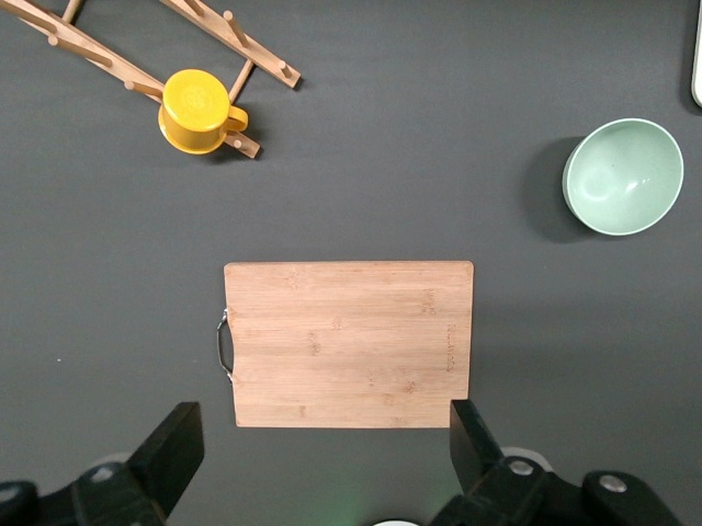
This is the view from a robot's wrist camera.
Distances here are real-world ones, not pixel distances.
[INFO] dist the point at [462, 414] to the point at [668, 315]: 23.3 in
[INFO] the point at [102, 427] observed depth: 24.8 in
[INFO] the point at [53, 129] ↔ the point at [683, 52] distance: 31.6 in
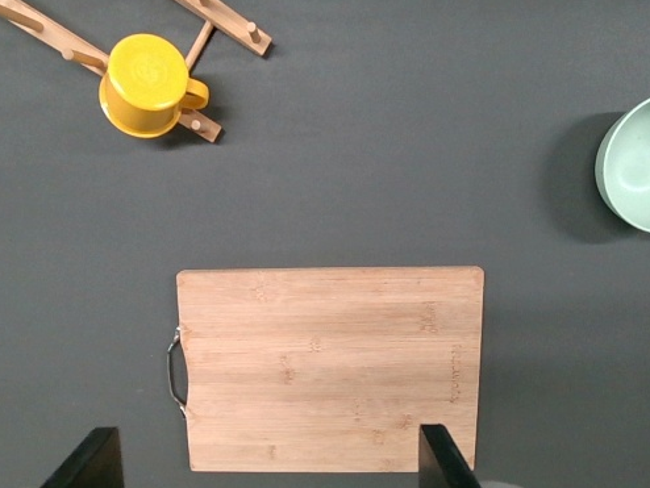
[INFO] dist the point at [483, 103] to the point at [128, 107]: 13.7 in
[INFO] the point at [128, 107] observed depth: 16.9 in
[INFO] the point at [607, 180] ↔ the point at [419, 416] distance: 12.3 in
